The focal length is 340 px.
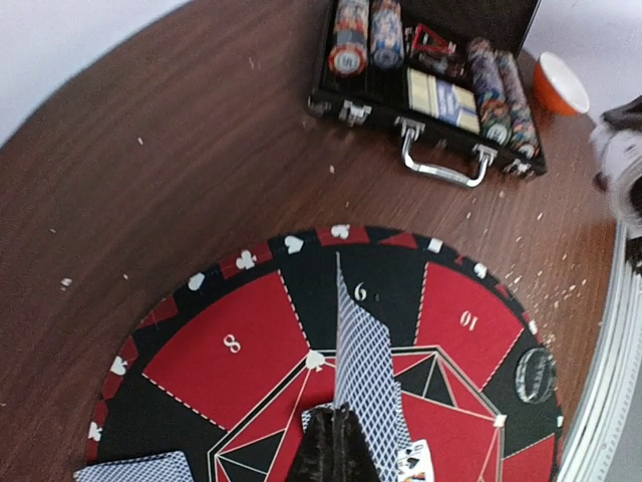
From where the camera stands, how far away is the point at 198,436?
212 millimetres

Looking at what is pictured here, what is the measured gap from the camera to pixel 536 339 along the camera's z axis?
31.5 centimetres

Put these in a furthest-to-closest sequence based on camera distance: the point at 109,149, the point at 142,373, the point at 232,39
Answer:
the point at 232,39, the point at 109,149, the point at 142,373

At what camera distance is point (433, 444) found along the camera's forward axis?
0.256 meters

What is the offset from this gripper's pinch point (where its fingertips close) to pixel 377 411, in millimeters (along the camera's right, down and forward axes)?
(15, 3, 14)

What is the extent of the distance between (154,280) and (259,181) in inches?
4.69

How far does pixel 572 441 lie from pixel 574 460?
31 millimetres

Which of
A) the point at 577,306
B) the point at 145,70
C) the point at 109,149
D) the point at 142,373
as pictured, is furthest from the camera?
the point at 577,306

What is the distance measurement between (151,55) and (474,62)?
390mm

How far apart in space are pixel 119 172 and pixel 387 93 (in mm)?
278

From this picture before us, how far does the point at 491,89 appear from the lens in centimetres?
34.8

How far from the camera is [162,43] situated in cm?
29.0

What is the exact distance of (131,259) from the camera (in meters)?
0.234

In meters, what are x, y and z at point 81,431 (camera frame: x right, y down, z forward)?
(-0.193, 0.140, 0.187)

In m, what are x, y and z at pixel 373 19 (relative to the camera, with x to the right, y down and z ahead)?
(0.051, -0.276, 0.337)

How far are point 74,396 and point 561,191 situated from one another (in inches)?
23.51

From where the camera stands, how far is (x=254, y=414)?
0.748 feet

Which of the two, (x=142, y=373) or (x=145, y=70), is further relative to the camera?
(x=145, y=70)

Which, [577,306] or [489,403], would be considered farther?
[577,306]

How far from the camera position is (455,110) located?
338 millimetres

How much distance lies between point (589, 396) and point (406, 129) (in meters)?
0.406

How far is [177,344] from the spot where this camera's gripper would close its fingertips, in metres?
0.176

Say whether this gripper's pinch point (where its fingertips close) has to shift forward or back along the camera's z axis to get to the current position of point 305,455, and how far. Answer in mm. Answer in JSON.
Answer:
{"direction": "back", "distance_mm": 26}

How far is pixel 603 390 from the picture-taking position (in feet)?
1.097

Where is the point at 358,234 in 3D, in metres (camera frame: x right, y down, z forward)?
(0.024, -0.014, 0.289)

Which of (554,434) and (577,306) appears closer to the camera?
(554,434)

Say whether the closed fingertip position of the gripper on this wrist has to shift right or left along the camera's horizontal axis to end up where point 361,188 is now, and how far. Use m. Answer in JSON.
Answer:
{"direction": "right", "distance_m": 0.027}
